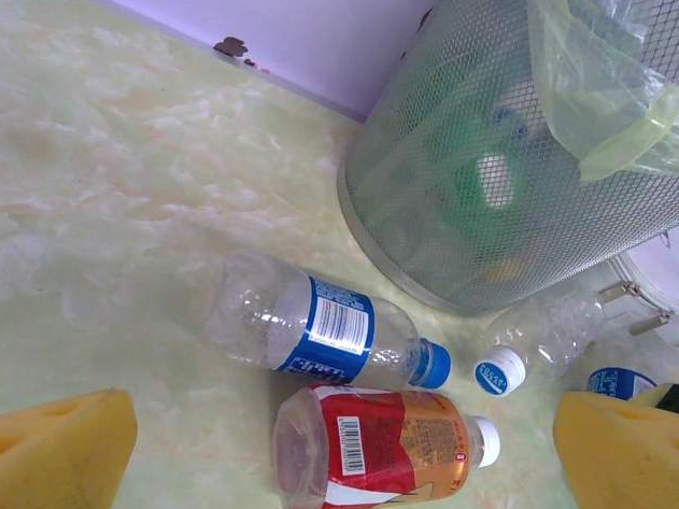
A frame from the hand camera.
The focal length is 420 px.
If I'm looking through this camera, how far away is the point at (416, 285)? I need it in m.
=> Roughly 0.335 m.
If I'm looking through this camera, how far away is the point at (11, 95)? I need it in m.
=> Roughly 0.269 m.
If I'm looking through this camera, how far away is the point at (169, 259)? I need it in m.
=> Roughly 0.262 m.
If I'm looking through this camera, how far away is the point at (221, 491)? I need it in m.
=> Roughly 0.210 m.
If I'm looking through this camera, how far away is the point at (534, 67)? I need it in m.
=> Roughly 0.206 m.
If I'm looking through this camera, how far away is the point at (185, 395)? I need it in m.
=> Roughly 0.225 m.
